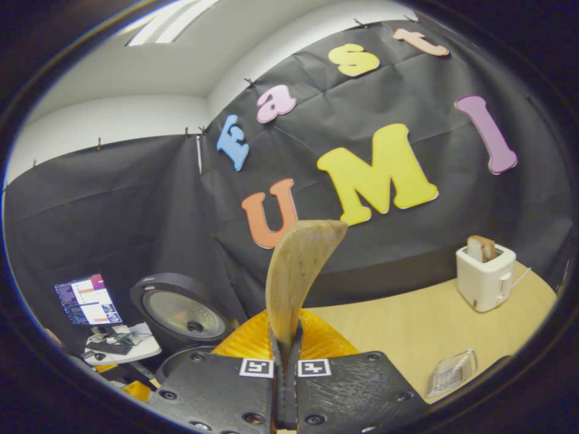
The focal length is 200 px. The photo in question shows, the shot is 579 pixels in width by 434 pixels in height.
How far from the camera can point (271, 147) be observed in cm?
88.7

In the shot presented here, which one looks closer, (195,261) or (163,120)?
(195,261)

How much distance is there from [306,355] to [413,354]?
0.46 meters

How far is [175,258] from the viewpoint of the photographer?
3.061ft

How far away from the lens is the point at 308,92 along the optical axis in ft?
2.36

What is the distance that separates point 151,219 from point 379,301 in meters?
1.26

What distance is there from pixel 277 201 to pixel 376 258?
49.6cm

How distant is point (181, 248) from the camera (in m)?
0.98

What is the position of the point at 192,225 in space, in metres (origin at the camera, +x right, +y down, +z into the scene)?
(-0.578, 0.047, 1.085)

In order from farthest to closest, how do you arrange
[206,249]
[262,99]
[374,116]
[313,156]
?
1. [206,249]
2. [262,99]
3. [313,156]
4. [374,116]

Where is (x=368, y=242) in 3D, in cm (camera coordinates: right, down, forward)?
(27.7, 9.4, 65.5)

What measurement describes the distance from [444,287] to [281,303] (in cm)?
73.6

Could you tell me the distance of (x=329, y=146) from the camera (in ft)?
2.31

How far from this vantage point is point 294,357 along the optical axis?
0.07 m

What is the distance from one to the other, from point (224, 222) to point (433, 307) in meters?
1.11

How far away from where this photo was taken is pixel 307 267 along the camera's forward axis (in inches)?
3.64

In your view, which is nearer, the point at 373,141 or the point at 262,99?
the point at 373,141

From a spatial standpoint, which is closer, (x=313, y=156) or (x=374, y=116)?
(x=374, y=116)

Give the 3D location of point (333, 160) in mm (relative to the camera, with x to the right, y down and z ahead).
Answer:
(164, -242, 699)

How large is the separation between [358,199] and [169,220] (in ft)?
3.17

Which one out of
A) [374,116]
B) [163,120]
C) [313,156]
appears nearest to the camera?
[374,116]

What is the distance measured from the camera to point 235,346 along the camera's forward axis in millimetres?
80

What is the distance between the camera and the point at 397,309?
1.740ft
